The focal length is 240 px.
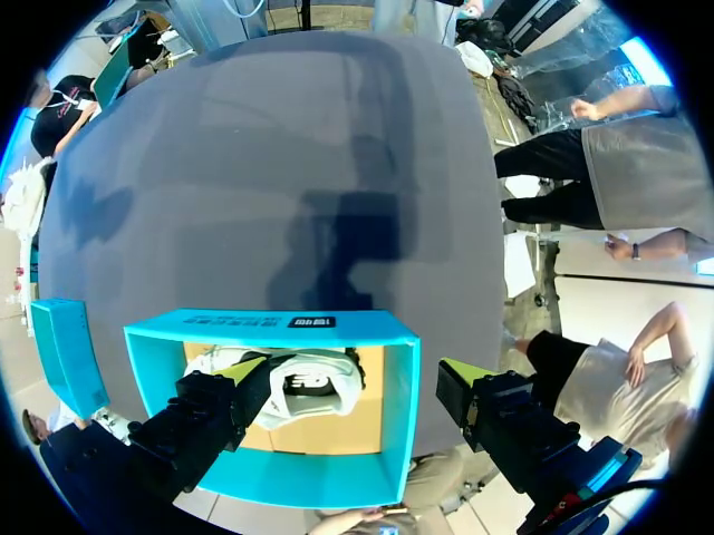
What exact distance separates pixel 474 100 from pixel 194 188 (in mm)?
597

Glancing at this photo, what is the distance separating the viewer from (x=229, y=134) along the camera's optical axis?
328 mm

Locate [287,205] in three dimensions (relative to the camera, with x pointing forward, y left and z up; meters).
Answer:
(0.344, 0.105, 0.103)

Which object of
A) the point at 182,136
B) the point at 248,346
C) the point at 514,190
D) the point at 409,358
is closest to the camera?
the point at 248,346

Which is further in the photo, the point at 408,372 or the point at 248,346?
the point at 408,372

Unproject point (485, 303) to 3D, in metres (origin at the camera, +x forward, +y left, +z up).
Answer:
(0.379, -0.236, -0.056)

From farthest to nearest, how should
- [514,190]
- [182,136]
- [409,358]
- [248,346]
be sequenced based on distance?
[514,190] > [182,136] > [409,358] > [248,346]

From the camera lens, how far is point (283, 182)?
0.342 meters

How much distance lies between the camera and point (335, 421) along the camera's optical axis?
0.354 m

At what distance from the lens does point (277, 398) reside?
235mm

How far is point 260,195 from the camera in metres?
0.339

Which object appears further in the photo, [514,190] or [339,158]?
[514,190]

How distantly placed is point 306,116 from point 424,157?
0.719ft

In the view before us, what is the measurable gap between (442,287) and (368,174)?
218mm

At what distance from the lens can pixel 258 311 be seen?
1.108ft

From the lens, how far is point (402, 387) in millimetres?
258

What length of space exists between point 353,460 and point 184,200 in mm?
570

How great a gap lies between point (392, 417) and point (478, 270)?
11.10 inches

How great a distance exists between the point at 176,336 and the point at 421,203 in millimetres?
390

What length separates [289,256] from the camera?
0.346 m

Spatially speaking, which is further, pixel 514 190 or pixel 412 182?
pixel 514 190

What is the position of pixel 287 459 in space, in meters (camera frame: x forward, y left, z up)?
(0.328, 0.129, -0.354)

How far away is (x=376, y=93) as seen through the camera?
0.350m
